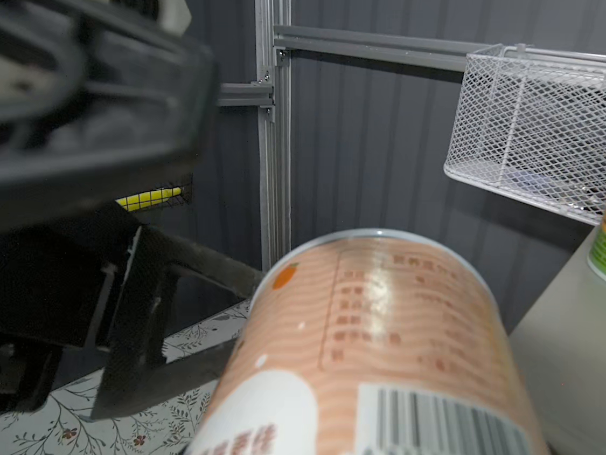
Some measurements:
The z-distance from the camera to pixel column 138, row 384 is 13.4 centimeters.
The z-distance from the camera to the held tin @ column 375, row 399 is 5.0 centimeters.
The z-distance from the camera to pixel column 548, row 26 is 34.8 centimeters.
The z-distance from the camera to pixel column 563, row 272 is 18.3 centimeters.
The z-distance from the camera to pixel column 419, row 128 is 50.2 centimeters.
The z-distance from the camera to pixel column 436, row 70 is 46.2 centimeters.
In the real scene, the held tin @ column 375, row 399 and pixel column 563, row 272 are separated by 19.1 centimeters, point to point.
